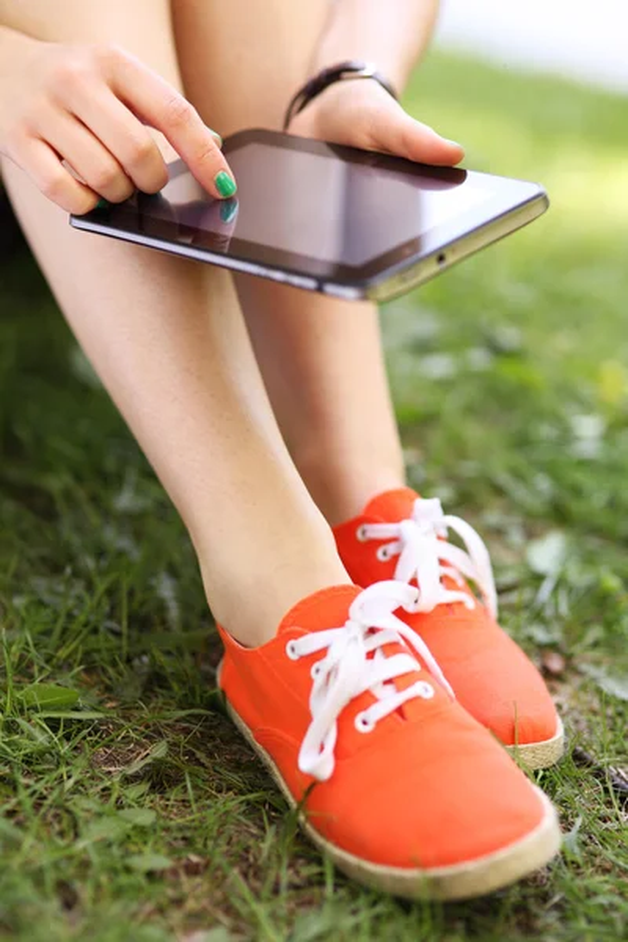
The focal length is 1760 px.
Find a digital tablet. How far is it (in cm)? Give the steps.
Location: (325, 215)
Endpoints: (71, 220), (537, 215)
Size in the image = sqrt((537 - 71)^2 + (220 - 215)^2) = 466 px
Actual size ≈ 19.0 cm
Distance = focal length * actual size / size in the image = 1760 * 19.0 / 466 = 71.8 cm
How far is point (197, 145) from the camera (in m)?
0.706
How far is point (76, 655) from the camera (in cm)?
82.9
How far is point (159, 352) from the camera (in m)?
0.755
